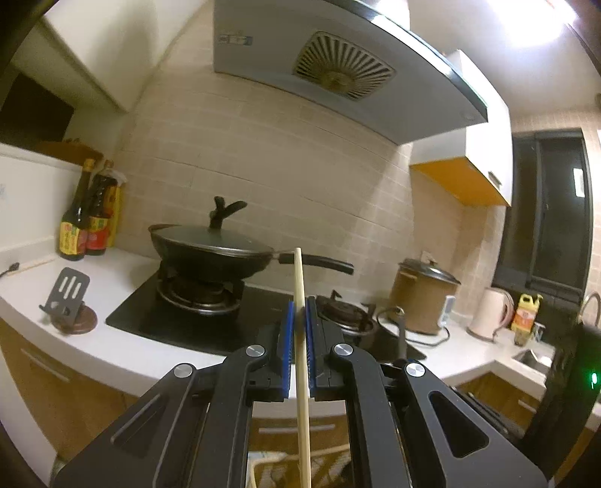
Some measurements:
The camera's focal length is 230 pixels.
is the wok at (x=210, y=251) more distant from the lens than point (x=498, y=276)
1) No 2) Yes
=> 1
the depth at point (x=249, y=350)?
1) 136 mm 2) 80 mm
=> 2
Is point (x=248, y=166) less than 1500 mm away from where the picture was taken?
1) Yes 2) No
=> 1
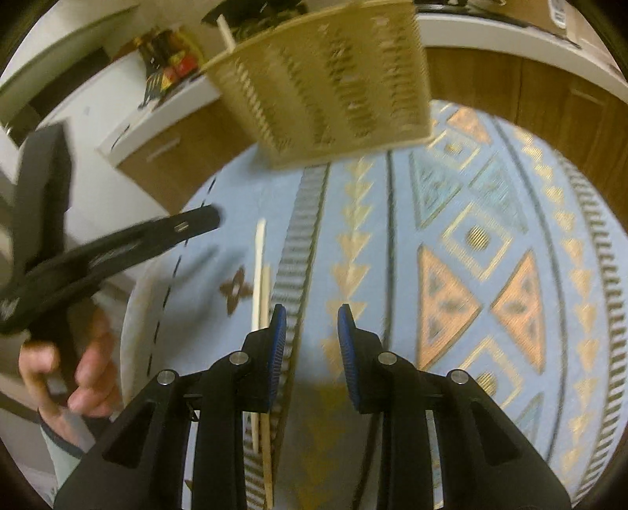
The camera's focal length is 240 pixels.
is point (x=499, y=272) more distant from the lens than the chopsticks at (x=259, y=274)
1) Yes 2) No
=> 2
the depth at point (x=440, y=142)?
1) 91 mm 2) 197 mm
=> 2
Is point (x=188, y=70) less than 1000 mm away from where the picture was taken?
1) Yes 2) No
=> 1
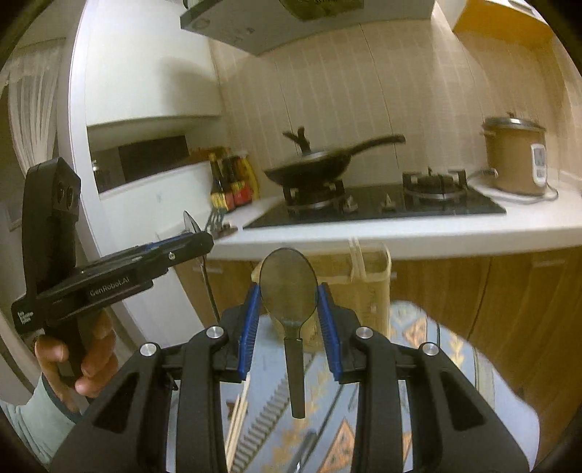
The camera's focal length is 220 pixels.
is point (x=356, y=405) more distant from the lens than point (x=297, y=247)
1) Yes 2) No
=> 2
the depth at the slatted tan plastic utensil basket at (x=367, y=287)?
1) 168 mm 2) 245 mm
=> 2
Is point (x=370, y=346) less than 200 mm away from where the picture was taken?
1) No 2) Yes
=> 2
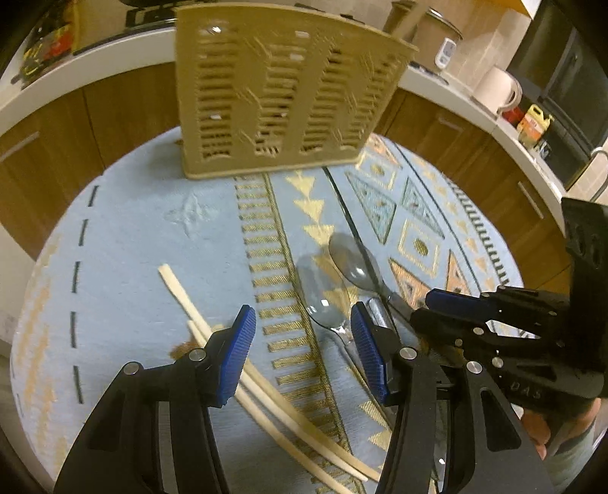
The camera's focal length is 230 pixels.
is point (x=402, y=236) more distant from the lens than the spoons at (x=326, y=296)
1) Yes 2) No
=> 1
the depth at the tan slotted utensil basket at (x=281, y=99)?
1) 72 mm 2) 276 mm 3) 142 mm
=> 3
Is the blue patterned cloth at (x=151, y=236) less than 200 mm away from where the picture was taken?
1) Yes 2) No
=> 1
